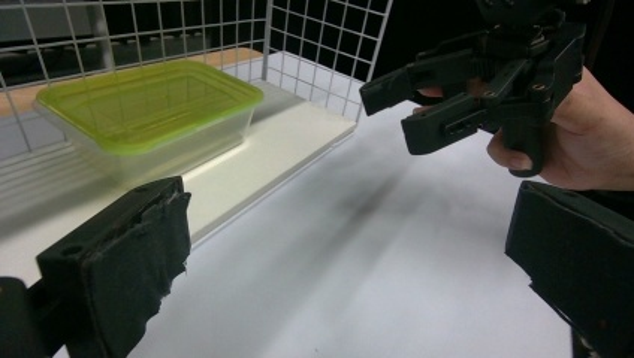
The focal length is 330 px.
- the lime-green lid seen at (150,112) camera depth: 0.300 m
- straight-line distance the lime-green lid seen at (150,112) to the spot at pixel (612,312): 0.330 m
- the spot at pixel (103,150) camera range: 0.204 m
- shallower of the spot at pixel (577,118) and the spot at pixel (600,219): the spot at pixel (600,219)
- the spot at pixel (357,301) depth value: 0.225 m
